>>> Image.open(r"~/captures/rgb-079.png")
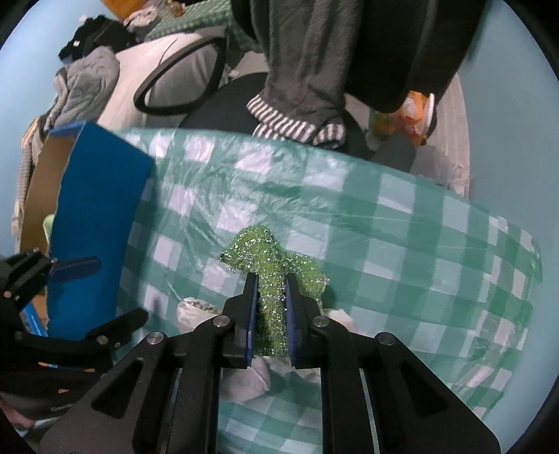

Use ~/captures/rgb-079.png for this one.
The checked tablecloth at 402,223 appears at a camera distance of 166 mm.
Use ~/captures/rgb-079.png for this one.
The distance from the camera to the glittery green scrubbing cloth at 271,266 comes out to 122 mm.
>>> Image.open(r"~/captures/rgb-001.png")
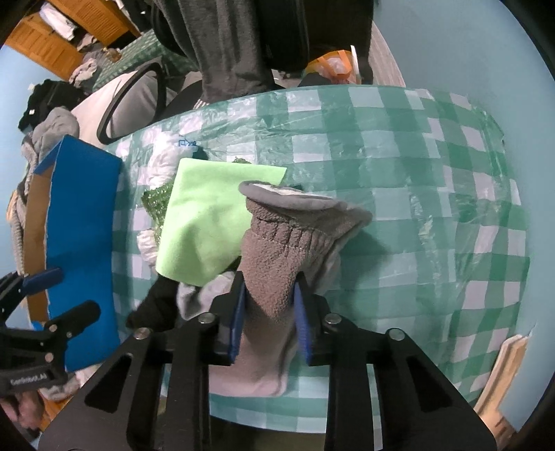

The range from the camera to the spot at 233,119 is 221 mm.
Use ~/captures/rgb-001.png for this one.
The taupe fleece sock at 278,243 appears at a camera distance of 116 mm.
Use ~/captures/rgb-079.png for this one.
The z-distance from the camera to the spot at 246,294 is 97 mm.
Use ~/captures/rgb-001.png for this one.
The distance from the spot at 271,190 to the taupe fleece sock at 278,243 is 28 mm.
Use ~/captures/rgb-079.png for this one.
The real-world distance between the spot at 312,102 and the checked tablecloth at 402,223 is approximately 360 mm.
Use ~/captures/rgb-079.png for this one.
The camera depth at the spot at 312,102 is 406 mm.
